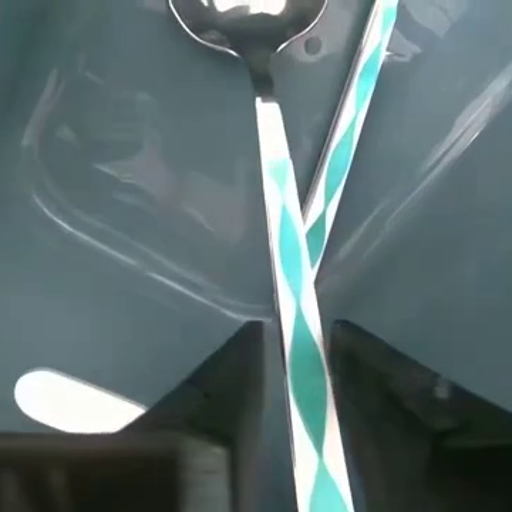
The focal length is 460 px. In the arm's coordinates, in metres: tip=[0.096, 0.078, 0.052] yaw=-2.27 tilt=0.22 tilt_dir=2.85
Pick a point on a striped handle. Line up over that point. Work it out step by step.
Striped handle: at (332, 171)
Where the gripper would land: (294, 336)
Gap right in the image ~ 0.019 m
Gap up in the image ~ 0.020 m
Image right, in the arm's axes = (cos(yaw), sin(yaw)) = (cos(-2.27), sin(-2.27)) = (-0.644, -0.765)
Image up, in the arm's axes = (-sin(yaw), cos(yaw)) = (0.765, -0.644)
Move = gap right * image right + gap up * image up = 0.019 * (-0.644, -0.765) + 0.020 * (0.765, -0.644) = (0.003, -0.027) m
Target = tip + move = (0.096, 0.078) + (0.003, -0.027) = (0.099, 0.051) m
Length of the move = sqrt(0.003**2 + (-0.027)**2) = 0.027 m
Lined up to begin with (within 0.02 m)? 0.027 >= 0.02, so no
